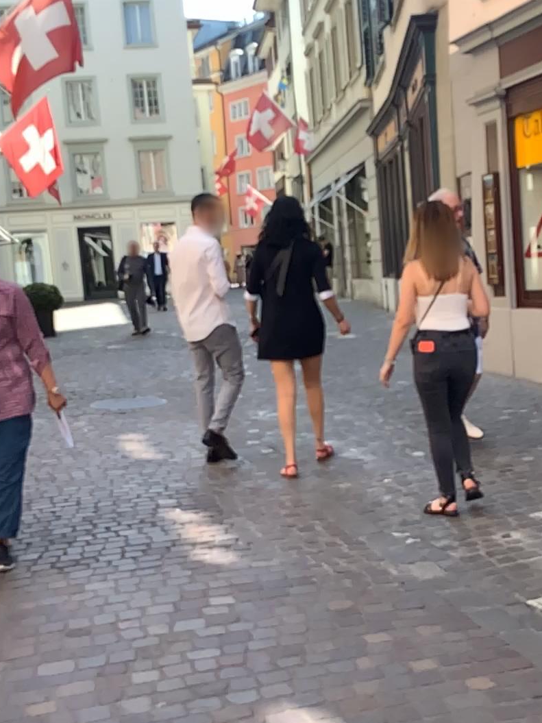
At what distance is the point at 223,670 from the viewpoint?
3527 mm

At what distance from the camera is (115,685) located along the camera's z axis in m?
3.47

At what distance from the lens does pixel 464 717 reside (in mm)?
3074

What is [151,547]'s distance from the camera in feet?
16.5

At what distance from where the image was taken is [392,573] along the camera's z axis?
4.49m

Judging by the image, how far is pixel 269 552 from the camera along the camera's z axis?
4860mm

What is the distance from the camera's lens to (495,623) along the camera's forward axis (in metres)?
3.82

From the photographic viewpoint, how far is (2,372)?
497 cm

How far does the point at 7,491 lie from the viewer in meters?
4.98
